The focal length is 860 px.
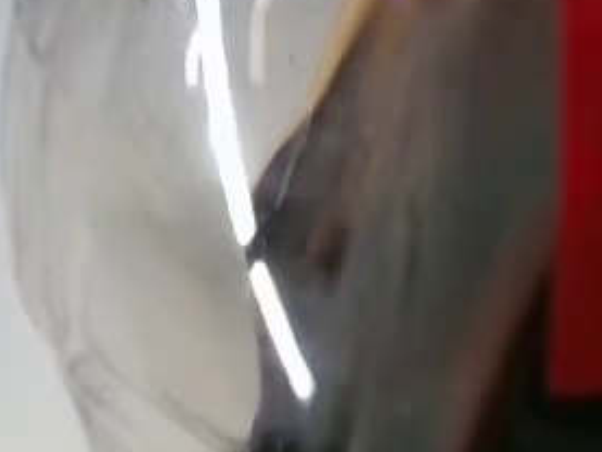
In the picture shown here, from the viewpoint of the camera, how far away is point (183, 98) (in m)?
0.218

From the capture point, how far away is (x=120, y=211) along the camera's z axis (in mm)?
215

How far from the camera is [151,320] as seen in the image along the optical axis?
0.662ft

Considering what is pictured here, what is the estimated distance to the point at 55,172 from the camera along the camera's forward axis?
235 mm

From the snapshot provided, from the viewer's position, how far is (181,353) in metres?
0.188
